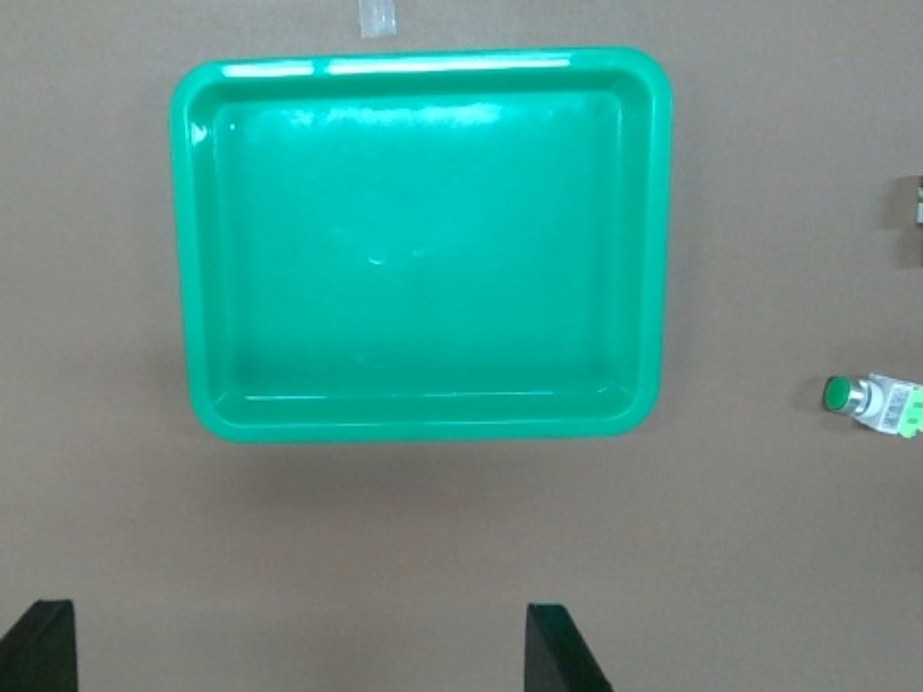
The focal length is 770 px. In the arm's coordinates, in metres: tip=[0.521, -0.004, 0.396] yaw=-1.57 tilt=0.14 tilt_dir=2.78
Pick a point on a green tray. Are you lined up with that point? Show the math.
Green tray: pixel (421, 235)
Where the gripper would land: (364, 295)
Offset right in the image ≈ 0.041 m
Offset up in the image ≈ 0.043 m
Image right, in the arm's axes = (cos(yaw), sin(yaw)) = (cos(-1.57), sin(-1.57)) = (0.001, -1.000)
Image up, in the arm's axes = (-sin(yaw), cos(yaw)) = (1.000, 0.001)
Move = offset right × image right + offset up × image up = 0.041 × (0.001, -1.000) + 0.043 × (1.000, 0.001) = (0.043, -0.041) m
Goal = tip + move = (0.521, -0.004) + (0.043, -0.041) = (0.564, -0.045) m
Length of the move = √(0.043² + (-0.041)²) = 0.059 m
Lined up (within 0.02 m)? 0.059 ≥ 0.02, so no
